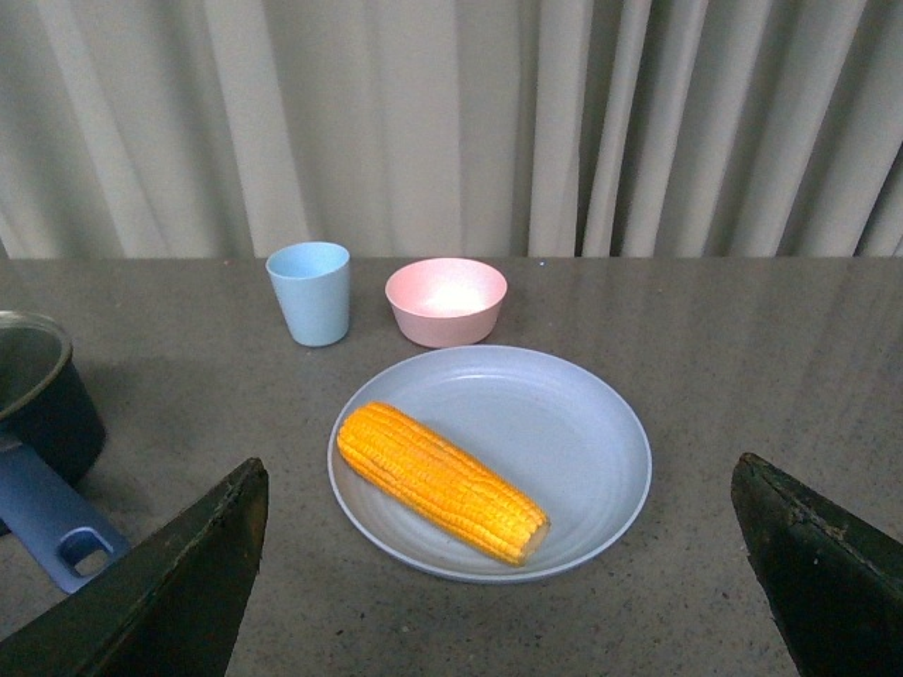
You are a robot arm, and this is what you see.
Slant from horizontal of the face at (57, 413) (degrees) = 84 degrees
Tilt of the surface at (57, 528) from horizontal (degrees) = 11 degrees
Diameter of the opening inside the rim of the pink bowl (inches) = 4.3 in
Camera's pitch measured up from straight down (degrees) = 57 degrees
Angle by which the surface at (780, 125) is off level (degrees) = 86 degrees
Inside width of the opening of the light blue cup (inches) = 2.7 in
